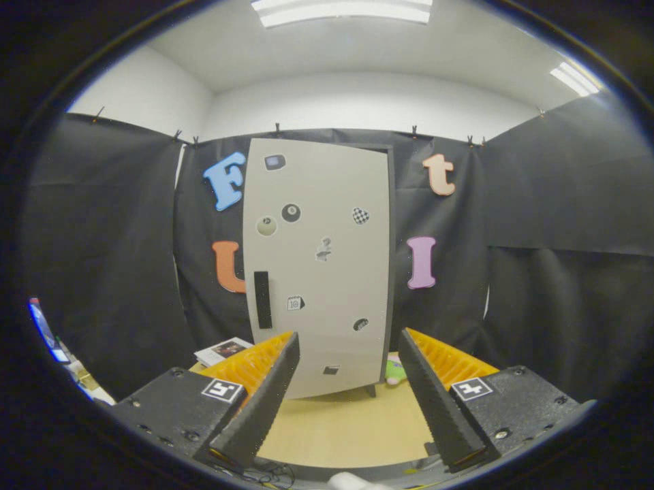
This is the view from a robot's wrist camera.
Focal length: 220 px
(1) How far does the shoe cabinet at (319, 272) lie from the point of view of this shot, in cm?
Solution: Roughly 50.5 centimeters.
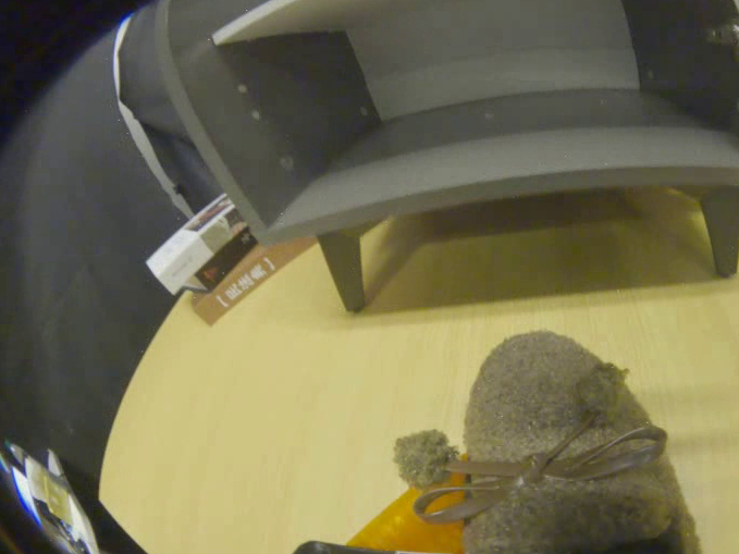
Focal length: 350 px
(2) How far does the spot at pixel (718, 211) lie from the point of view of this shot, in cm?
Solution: Roughly 16.0 centimeters.
